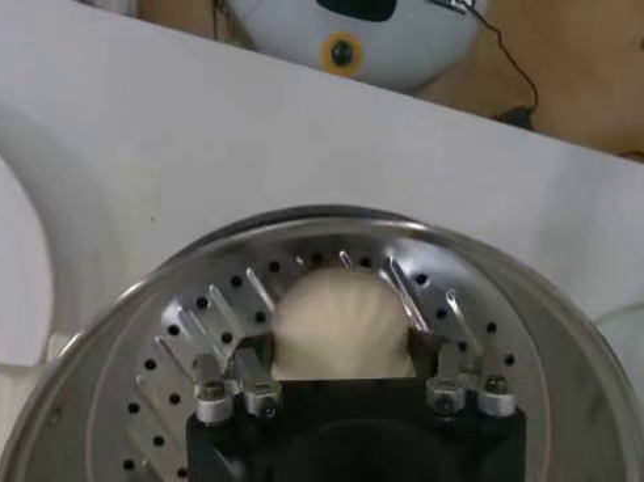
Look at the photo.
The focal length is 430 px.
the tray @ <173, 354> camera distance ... 24.9 cm
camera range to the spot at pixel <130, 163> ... 37.6 cm
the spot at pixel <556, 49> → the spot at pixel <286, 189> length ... 107.2 cm
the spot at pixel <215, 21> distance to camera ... 94.7 cm
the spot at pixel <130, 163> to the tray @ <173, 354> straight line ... 20.1 cm
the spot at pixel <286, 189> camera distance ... 38.9 cm
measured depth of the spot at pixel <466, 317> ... 26.2 cm
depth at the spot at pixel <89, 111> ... 36.8 cm
